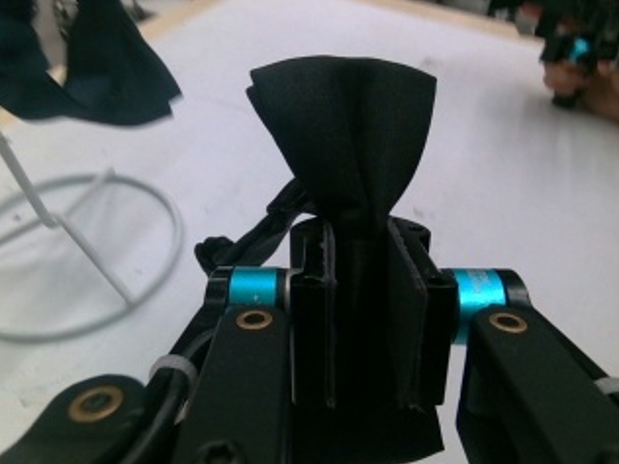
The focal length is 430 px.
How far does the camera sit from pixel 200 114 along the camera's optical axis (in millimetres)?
390

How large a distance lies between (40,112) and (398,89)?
0.387ft

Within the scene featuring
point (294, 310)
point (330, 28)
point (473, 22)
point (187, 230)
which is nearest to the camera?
point (294, 310)

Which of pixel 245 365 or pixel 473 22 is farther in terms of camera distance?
pixel 473 22

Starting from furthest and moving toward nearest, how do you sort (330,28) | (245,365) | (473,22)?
1. (473,22)
2. (330,28)
3. (245,365)

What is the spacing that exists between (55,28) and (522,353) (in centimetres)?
234.9

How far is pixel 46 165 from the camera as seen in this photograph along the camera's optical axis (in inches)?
13.00

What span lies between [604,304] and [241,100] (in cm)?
34.0

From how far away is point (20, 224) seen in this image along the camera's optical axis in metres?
0.289

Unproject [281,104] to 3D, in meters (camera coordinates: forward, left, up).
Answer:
(0.088, 0.006, 0.026)

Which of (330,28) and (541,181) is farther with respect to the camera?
(330,28)

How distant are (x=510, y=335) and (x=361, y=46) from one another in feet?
1.653

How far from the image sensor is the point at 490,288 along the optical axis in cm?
7.7

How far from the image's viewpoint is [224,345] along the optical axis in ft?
0.204

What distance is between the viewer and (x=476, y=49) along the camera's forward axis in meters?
0.526

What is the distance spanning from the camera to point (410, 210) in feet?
1.061

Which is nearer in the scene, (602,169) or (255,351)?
(255,351)

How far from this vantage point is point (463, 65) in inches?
19.44

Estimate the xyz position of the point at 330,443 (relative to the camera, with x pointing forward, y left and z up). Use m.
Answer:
(0.087, -0.004, -0.044)

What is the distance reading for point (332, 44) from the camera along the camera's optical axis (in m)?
0.507

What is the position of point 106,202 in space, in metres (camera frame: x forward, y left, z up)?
(0.308, 0.146, 0.021)

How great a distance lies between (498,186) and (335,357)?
30.7cm

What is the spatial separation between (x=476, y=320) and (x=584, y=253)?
29.5cm
